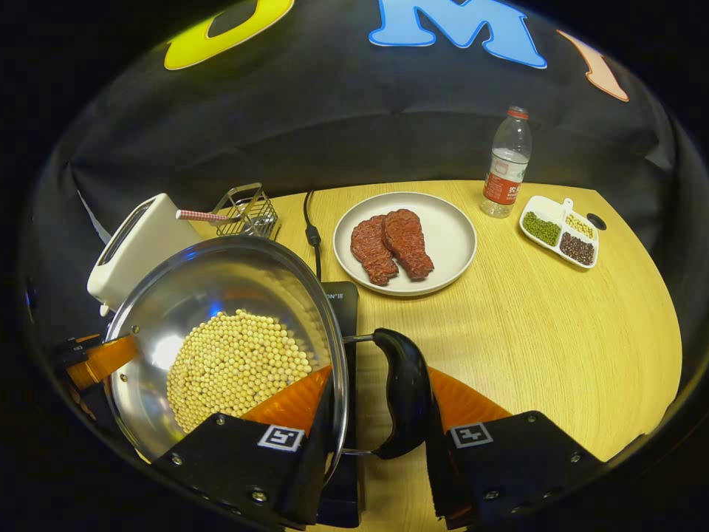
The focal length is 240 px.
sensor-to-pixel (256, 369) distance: 176mm
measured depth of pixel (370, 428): 199mm
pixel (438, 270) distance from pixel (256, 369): 270mm
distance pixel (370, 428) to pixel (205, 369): 184mm
